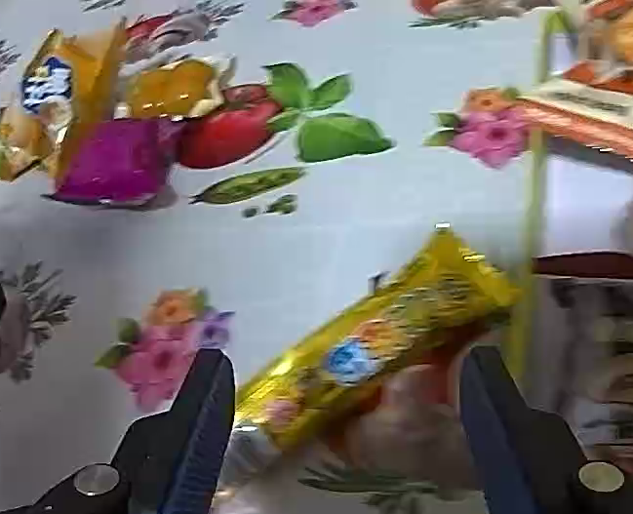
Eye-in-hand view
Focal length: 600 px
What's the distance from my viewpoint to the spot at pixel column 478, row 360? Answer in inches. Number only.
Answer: 4.3
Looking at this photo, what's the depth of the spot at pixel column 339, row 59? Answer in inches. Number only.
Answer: 12.7
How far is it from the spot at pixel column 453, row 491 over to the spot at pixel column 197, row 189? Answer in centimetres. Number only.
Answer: 18.7
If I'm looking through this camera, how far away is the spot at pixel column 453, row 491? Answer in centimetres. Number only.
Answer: 16.8
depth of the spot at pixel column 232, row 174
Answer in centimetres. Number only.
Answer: 28.7
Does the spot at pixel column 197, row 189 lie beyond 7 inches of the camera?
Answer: yes
